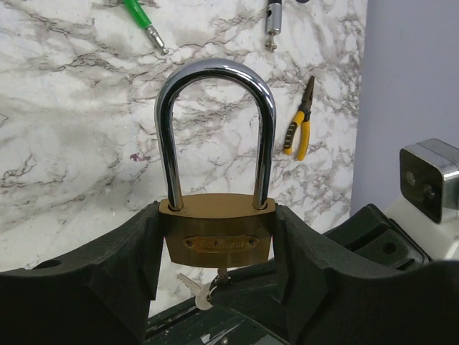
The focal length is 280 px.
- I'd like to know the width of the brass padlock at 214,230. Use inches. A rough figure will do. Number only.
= 2
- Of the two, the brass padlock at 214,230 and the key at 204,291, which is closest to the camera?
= brass padlock
